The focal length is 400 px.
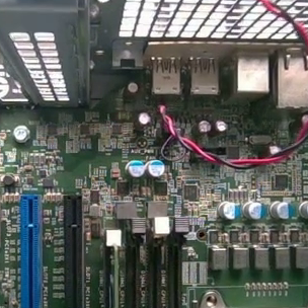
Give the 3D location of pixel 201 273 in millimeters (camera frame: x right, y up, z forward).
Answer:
(24, -60, 201)

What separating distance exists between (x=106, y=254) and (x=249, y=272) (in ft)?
0.239

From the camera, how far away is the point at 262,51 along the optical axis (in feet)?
0.601

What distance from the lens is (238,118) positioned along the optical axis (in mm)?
211

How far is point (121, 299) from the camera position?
0.632ft

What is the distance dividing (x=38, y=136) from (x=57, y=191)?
1.15 inches

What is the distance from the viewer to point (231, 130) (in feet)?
0.688

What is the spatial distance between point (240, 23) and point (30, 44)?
84 millimetres

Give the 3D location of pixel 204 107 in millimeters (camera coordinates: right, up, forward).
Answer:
(24, 23, 207)

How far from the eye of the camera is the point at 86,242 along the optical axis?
0.633 feet

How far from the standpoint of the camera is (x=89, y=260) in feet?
0.633

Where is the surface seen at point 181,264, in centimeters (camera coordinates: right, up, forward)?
(1.3, -5.4, 19.6)

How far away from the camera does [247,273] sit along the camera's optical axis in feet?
0.672

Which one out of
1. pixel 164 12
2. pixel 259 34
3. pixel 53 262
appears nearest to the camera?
pixel 164 12

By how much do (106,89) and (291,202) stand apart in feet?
0.361

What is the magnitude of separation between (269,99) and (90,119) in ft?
0.275

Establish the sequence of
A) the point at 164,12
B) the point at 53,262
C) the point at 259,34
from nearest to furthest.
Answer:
1. the point at 164,12
2. the point at 259,34
3. the point at 53,262

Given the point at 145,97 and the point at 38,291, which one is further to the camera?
the point at 145,97

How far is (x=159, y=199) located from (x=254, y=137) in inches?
2.25

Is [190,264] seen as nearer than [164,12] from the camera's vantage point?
No

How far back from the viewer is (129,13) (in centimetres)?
14.3

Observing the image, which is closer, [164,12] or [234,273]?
[164,12]

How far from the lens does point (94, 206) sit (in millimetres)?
195
